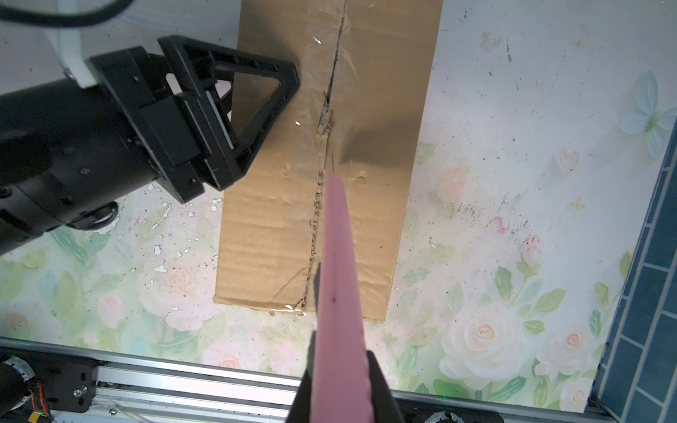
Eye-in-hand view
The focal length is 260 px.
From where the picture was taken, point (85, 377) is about 0.34 metres away.
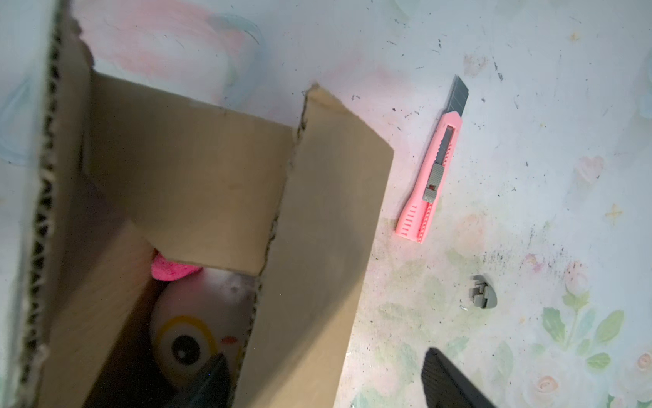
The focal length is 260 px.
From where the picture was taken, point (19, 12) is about 0.25 metres away.
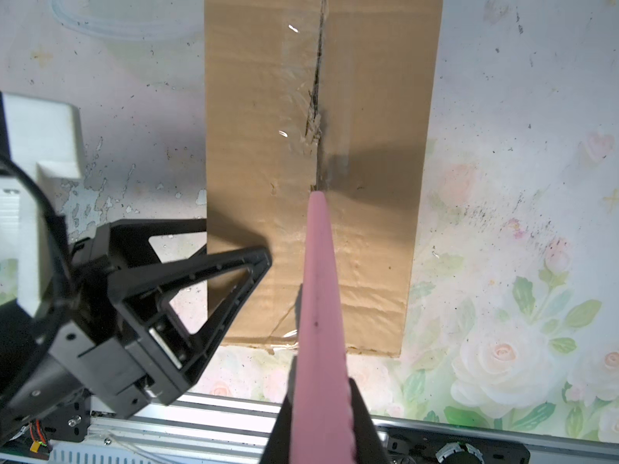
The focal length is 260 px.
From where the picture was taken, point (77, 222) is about 0.34 metres away.
